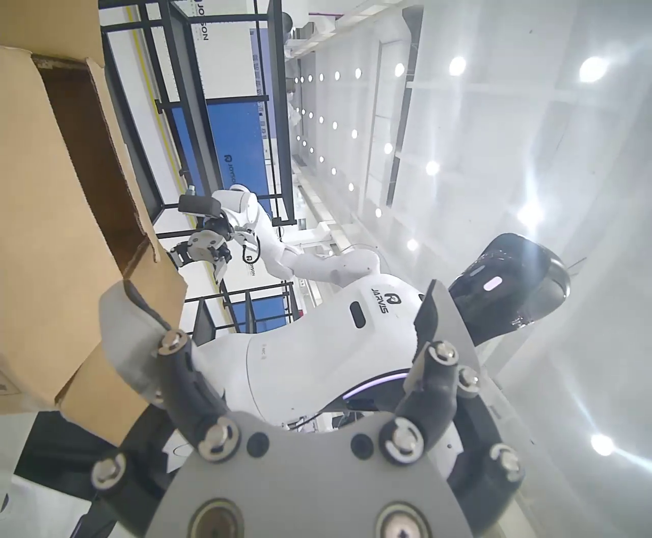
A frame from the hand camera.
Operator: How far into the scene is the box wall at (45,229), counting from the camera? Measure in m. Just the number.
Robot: 0.18
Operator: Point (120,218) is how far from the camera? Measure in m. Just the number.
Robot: 0.37
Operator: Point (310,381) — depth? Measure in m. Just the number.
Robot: 0.49
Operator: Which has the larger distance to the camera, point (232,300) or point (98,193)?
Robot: point (232,300)
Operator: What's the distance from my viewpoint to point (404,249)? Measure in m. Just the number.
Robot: 5.21
